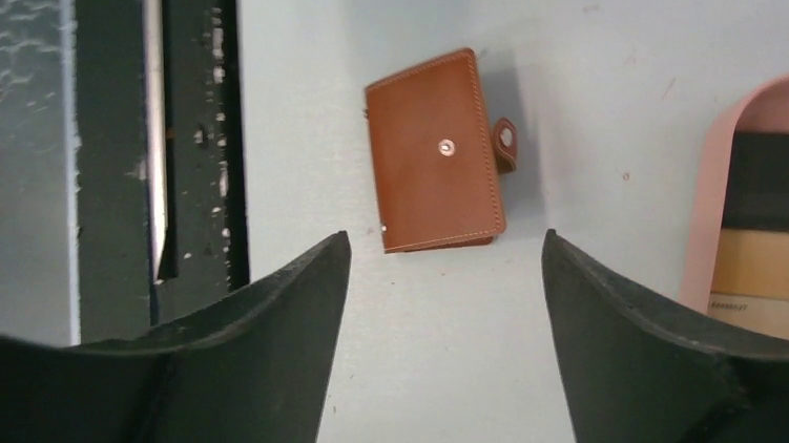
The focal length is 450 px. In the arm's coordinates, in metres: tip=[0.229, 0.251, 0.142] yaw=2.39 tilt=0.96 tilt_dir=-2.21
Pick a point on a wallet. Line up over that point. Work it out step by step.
Wallet: pixel (440, 157)
Going straight down, the gripper lands at: (473, 234)
Error right in the picture ≈ -0.020 m
Error up in the picture ≈ 0.043 m
Picture right, in the arm's axes = (cos(yaw), sin(yaw)) = (cos(2.39), sin(2.39)) = (-0.731, 0.683)
Picture up, in the arm's axes = (-sin(yaw), cos(yaw)) = (-0.683, -0.731)
Move = error right × picture right + error up × picture up = -0.020 × (-0.731, 0.683) + 0.043 × (-0.683, -0.731) = (-0.015, -0.045) m
New position = tip + move = (0.229, 0.251) + (-0.015, -0.045) = (0.214, 0.206) m
Distance to move = √((-0.015)² + (-0.045)²) = 0.047 m
Lined up before the move (within 0.02 m)? 0.047 ≥ 0.02, so no
